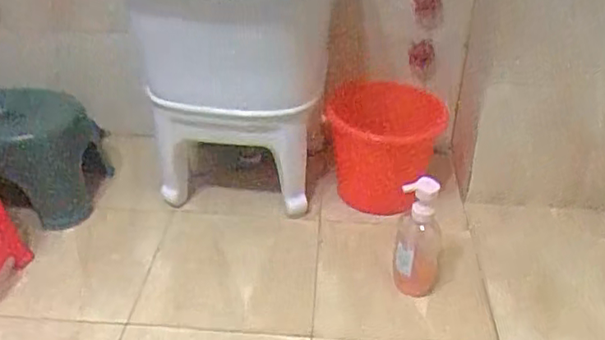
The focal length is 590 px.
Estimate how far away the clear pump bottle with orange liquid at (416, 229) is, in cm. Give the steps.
Opposite edges: (424, 175), (412, 297)
True size ≈ 20.5 cm
Apparent size = √((424 - 412)² + (297 - 175)²) = 123 px
Depth = focal length × true size / apparent size = 590 × 20.5 / 123 = 98.3 cm
